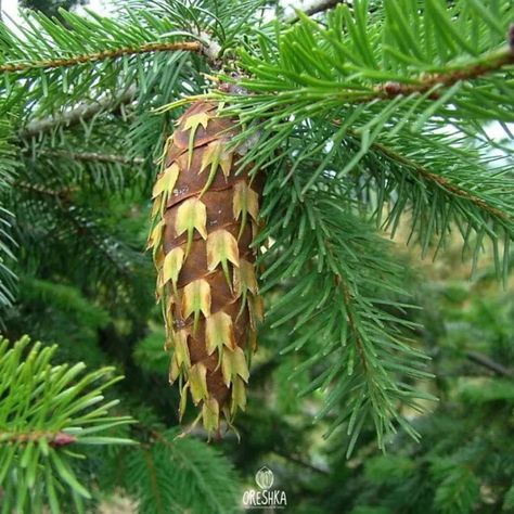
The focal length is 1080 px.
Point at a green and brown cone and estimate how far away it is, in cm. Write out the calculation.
Position in the image: (207, 261)
Edge pixels: (197, 102), (214, 431)
Size in the image = √((214 - 197)² + (431 - 102)²) = 329 px
Physical size ≈ 7.7 cm
Depth = focal length · physical size / size in the image = 1080 · 7.7 / 329 = 25.3 cm
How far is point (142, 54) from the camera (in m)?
0.296
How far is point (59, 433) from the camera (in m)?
0.204
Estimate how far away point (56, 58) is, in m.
0.291
